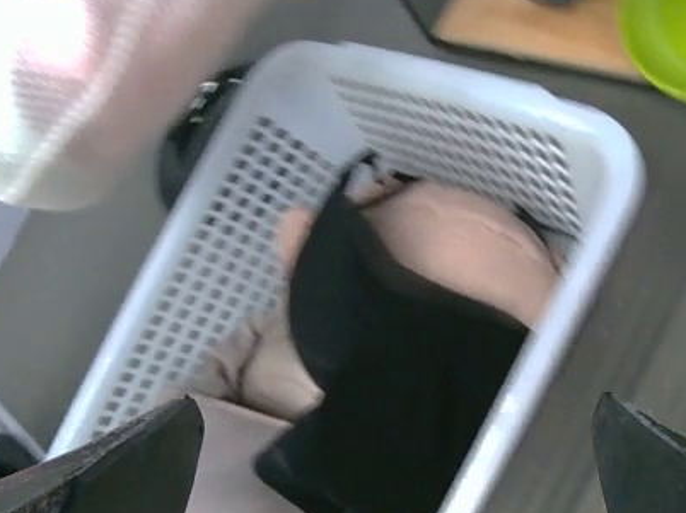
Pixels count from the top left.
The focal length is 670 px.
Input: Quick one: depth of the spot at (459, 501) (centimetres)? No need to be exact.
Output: 27 centimetres
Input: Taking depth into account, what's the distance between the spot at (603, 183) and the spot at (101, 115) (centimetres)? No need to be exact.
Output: 23 centimetres
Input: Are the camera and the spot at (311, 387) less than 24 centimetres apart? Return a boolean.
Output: false
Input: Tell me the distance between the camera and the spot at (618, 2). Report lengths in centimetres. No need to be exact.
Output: 42 centimetres
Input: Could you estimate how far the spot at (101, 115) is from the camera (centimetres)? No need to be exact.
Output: 31 centimetres
